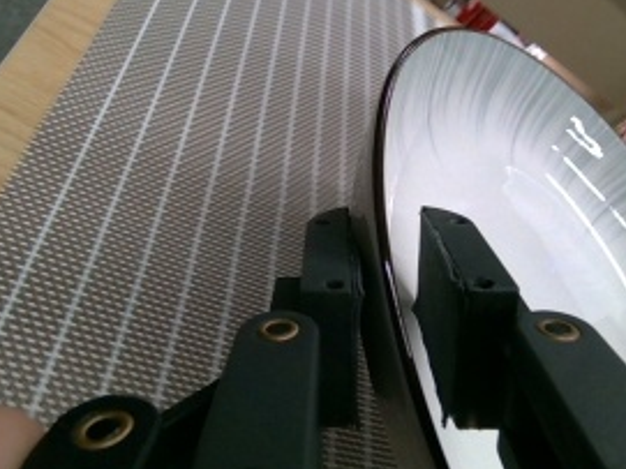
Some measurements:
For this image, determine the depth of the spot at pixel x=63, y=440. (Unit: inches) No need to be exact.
2 in
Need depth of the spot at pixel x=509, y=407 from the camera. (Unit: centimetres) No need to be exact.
8 cm
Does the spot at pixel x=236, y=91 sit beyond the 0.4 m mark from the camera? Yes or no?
no
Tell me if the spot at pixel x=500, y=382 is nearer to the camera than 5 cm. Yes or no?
no
